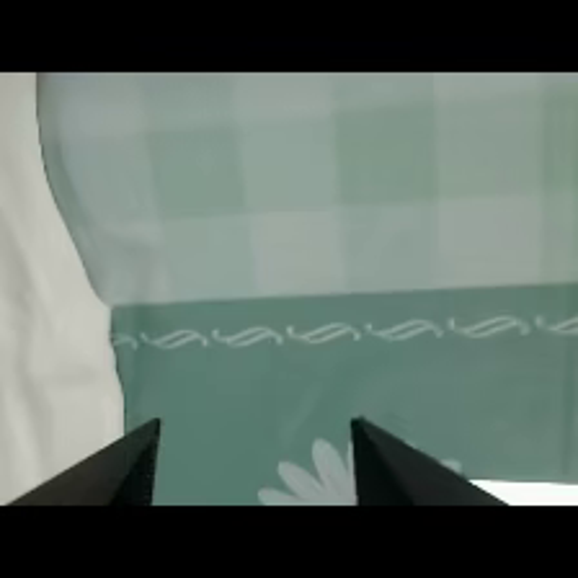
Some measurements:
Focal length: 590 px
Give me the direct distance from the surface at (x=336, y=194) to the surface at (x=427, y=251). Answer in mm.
Looks like 47 millimetres.
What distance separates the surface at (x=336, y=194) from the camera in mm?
261 millimetres or so.
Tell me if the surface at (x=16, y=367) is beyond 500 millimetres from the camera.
No.
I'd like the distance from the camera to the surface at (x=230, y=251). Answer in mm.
It's 275 millimetres away.
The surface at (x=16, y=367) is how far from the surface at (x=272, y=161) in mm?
The distance is about 169 millimetres.
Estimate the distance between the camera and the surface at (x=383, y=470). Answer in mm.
It's roughly 164 millimetres from the lens.
